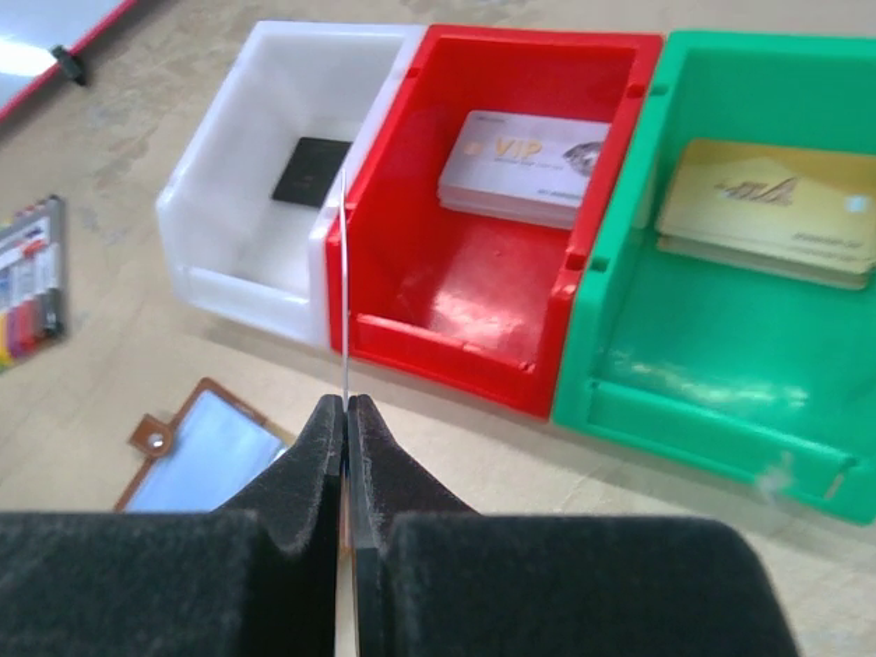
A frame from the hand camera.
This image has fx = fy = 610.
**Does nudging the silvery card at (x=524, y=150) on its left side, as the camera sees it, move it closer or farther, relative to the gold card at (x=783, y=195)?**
closer

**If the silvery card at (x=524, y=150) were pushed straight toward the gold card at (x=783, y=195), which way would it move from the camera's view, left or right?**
right

